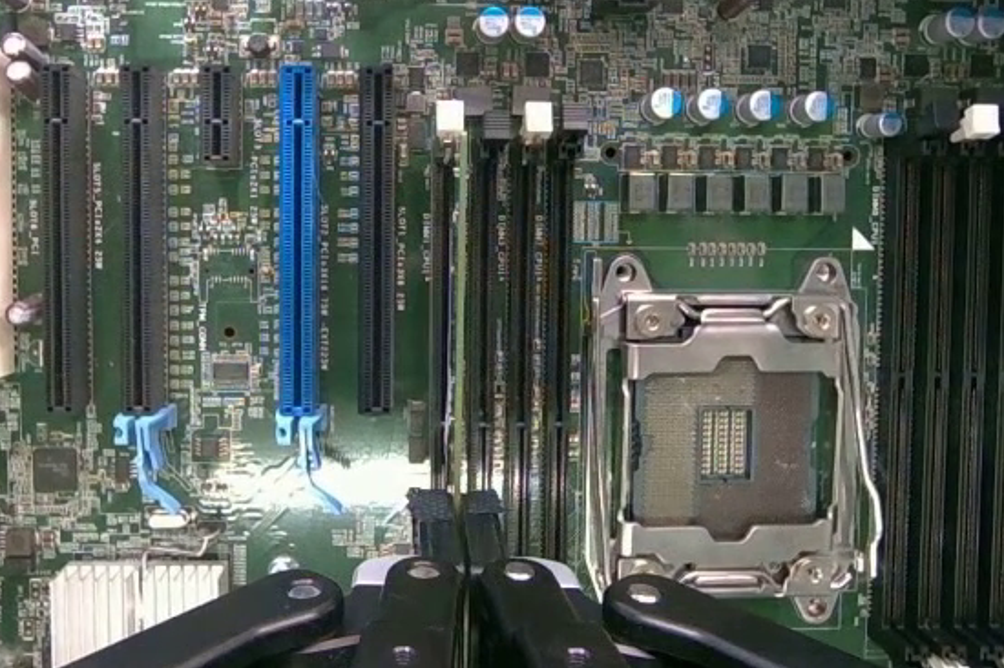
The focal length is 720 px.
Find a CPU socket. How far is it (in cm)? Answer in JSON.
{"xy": [732, 488], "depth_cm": 19.7}
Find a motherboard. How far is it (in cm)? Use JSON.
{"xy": [351, 214], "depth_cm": 19.4}
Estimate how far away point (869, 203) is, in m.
0.198
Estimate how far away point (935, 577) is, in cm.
20.0
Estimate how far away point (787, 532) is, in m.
0.196
